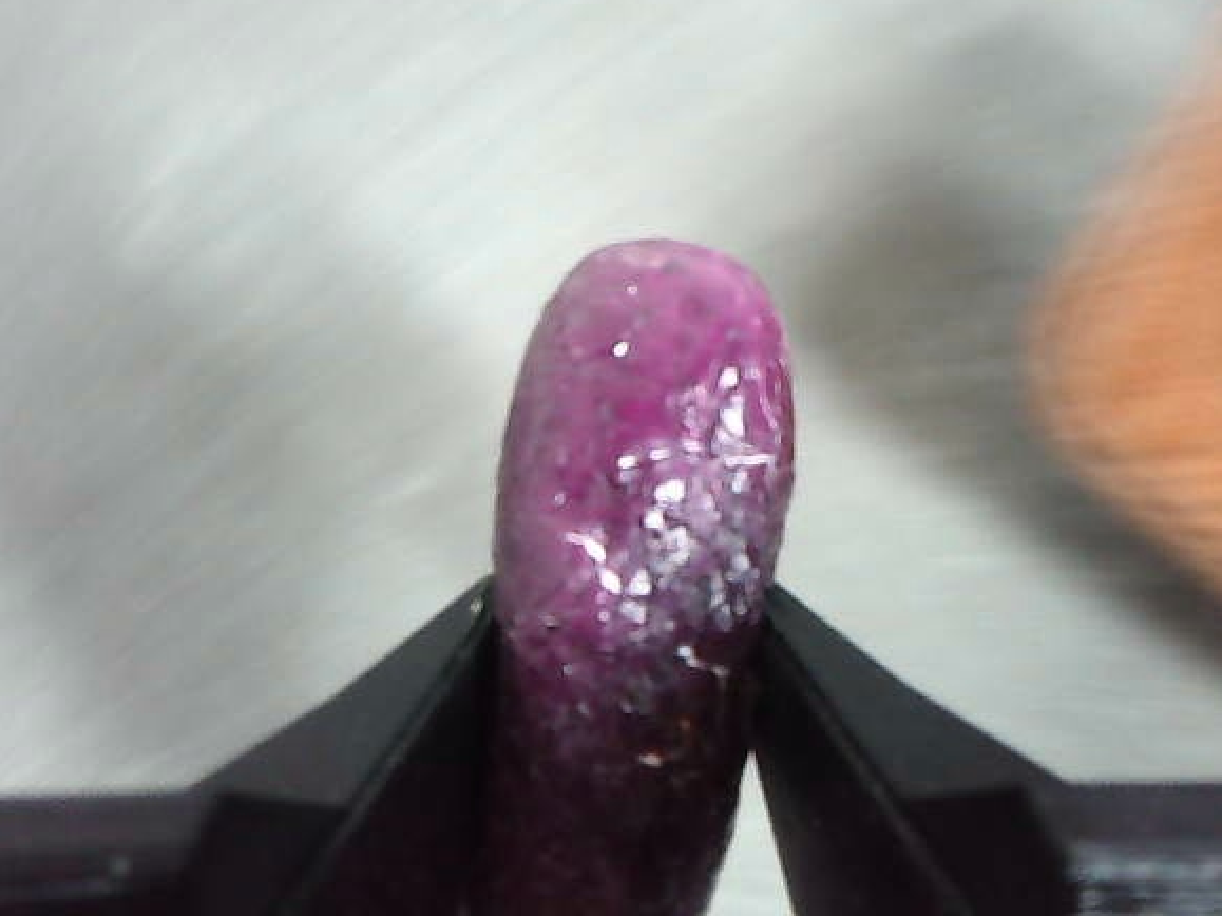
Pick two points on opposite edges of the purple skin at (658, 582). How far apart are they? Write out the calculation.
Actual size ≈ 2.9 cm
Edge pixels: (497, 573), (763, 589)
Apparent size = sqrt((763 - 497)^2 + (589 - 573)^2) = 266 px
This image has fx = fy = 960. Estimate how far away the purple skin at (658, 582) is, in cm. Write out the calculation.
Depth = focal length * actual size / apparent size = 960 * 2.9 / 266 = 10.5 cm
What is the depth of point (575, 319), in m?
0.105
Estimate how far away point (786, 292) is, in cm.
35.1
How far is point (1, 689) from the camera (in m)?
0.285
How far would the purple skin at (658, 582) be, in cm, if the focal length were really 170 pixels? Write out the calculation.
Depth = focal length * actual size / apparent size = 170 * 2.9 / 266 = 1.9 cm
